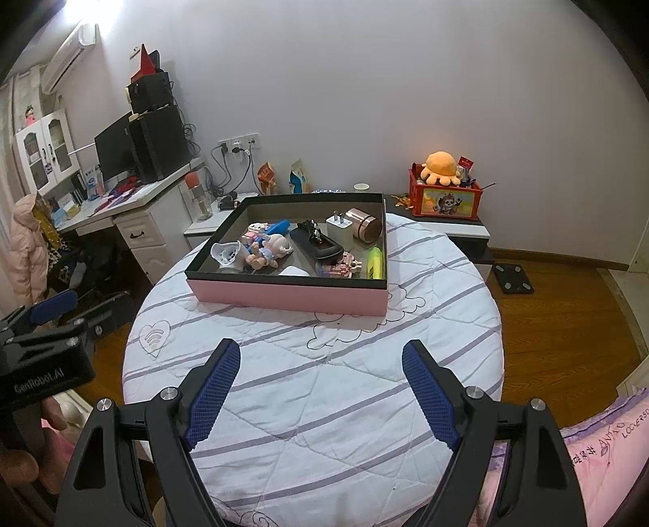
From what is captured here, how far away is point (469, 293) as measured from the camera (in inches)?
11.93

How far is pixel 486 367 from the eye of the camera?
22.1 centimetres

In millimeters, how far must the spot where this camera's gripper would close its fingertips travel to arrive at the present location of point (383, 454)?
144

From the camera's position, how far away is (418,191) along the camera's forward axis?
0.97 m

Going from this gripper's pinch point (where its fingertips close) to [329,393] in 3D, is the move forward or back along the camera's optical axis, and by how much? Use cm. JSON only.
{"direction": "forward", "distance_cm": 10.6}

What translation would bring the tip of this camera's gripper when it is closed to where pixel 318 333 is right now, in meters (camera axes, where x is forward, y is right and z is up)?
(0.165, -0.003, -0.030)

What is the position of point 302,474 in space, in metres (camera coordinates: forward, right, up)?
(0.173, -0.015, -0.176)

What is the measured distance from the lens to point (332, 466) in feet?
0.58

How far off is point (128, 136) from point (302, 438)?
55.25 inches

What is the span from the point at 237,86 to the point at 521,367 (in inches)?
75.46

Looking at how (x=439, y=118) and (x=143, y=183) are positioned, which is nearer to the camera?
(x=439, y=118)

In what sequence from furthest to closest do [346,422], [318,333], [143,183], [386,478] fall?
[143,183] > [318,333] > [346,422] > [386,478]

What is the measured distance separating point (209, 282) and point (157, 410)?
0.926 feet

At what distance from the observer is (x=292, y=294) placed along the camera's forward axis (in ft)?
1.00

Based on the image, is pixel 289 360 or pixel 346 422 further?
pixel 289 360

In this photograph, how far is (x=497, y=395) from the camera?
0.657 feet

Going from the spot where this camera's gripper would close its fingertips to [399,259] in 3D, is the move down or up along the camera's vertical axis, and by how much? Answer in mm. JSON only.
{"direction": "up", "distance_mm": 66}

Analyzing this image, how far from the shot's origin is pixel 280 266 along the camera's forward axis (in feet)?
1.29

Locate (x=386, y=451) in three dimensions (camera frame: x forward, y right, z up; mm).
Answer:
(181, 60, -157)

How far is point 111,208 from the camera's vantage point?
89.0cm

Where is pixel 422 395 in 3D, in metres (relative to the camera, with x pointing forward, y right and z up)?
(0.088, 0.042, -0.048)

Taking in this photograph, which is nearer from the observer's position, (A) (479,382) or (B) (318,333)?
(A) (479,382)

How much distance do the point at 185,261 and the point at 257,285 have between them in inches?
9.34

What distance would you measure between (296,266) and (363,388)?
0.22 m

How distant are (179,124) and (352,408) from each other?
1470 millimetres

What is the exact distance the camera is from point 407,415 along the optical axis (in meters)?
0.20

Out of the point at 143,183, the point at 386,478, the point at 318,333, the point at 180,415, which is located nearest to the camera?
the point at 180,415
